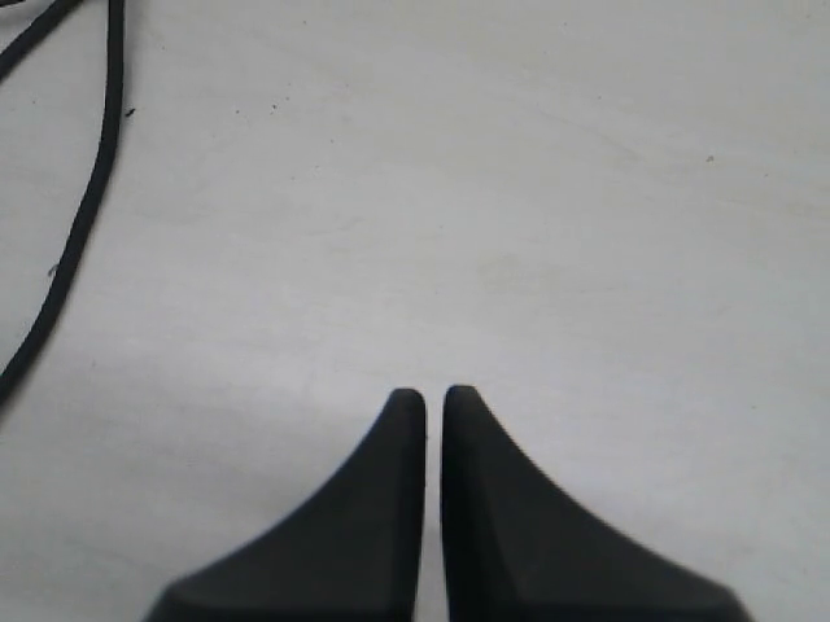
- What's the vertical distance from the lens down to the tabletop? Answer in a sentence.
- It's 26.4cm up.
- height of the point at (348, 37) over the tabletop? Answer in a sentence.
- It's 0.0cm up.
